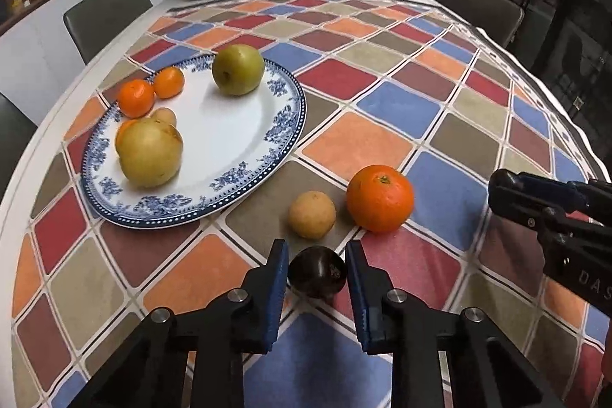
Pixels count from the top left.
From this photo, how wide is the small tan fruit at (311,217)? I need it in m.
The small tan fruit at (311,217): about 0.027m.
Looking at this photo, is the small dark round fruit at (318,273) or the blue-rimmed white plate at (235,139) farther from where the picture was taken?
The blue-rimmed white plate.
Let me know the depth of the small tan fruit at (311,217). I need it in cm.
Depth: 13.9cm.
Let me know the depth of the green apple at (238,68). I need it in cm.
About 20.0cm.
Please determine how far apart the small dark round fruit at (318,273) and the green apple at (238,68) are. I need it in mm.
About 177mm apart.
